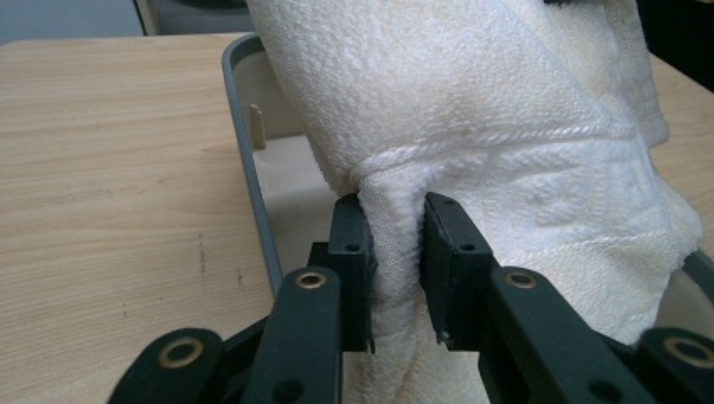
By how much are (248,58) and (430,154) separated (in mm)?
188

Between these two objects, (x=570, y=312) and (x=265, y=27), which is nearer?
(x=570, y=312)

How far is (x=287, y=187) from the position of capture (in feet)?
0.896

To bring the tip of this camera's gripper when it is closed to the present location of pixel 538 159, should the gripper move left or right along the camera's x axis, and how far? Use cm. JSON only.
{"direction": "right", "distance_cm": 4.7}

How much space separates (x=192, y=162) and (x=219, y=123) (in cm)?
4.9

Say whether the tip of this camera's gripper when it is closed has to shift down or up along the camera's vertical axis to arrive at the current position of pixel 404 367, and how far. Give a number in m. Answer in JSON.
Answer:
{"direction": "down", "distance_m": 0.032}

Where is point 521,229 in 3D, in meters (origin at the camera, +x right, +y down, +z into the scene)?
(0.051, 0.009, 0.114)

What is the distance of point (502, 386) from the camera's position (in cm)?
6.8

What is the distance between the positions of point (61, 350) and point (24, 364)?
1.5cm

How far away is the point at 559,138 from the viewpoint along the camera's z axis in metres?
0.119

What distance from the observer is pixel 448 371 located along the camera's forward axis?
8.9 centimetres

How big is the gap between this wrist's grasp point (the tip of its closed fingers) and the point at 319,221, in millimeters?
150

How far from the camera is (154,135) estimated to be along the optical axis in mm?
292

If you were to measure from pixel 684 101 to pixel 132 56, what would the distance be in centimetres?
64.2

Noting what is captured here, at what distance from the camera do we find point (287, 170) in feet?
0.930

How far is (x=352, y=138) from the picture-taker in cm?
9.3

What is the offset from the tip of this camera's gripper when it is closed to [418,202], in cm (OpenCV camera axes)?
(0.6, -0.7, -1.8)

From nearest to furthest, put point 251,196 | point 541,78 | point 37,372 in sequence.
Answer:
point 541,78 → point 251,196 → point 37,372

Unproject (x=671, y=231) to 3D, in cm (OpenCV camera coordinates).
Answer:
(11.3, 1.1, 13.1)

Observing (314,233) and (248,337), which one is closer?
(248,337)

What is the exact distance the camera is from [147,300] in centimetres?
20.9

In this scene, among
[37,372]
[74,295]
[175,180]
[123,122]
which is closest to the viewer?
[37,372]

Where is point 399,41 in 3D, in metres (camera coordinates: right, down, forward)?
(0.011, -0.044, 0.098)

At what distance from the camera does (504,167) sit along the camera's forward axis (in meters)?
0.110

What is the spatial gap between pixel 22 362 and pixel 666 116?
0.612 m

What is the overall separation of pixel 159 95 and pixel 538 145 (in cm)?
32.3

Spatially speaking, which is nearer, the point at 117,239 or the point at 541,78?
the point at 541,78
